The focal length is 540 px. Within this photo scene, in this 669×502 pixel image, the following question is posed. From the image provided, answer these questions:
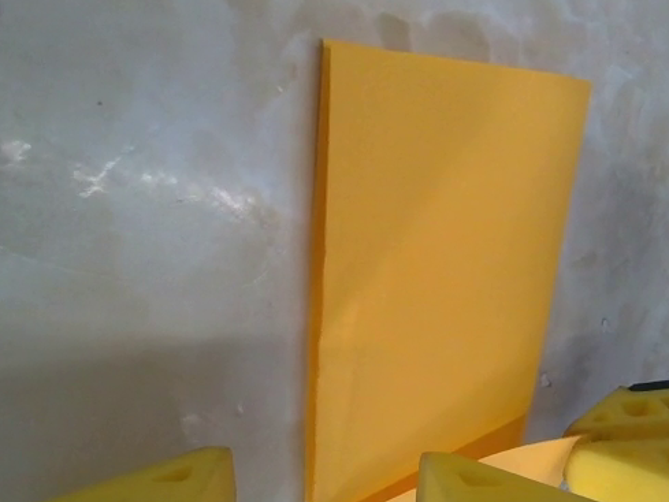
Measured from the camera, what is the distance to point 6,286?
0.070 meters

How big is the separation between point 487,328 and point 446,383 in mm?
22

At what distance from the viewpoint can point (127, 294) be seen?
0.269ft

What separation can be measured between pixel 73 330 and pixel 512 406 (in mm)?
148

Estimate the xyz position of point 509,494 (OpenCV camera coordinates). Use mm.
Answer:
(24, 34, 73)

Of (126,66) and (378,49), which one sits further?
(378,49)

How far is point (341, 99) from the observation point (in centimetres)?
10.2

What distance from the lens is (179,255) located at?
87 millimetres

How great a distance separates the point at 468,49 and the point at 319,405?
0.288ft

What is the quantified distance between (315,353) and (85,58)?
0.066 m

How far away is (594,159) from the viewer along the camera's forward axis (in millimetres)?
188

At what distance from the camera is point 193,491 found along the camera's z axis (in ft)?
0.237

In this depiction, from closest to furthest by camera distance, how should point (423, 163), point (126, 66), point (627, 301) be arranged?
point (126, 66), point (423, 163), point (627, 301)

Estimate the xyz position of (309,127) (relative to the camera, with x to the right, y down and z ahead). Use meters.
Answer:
(-0.005, -0.023, 0.100)

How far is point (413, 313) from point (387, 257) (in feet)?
0.062

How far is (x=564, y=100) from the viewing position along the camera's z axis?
0.527ft

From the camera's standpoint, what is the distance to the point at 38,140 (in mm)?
70

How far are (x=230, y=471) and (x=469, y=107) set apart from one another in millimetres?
95

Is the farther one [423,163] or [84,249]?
[423,163]

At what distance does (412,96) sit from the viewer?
115mm

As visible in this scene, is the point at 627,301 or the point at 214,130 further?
the point at 627,301

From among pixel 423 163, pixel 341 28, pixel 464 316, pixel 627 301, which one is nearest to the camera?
pixel 341 28

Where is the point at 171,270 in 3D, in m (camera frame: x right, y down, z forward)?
(-0.026, 0.003, 0.086)
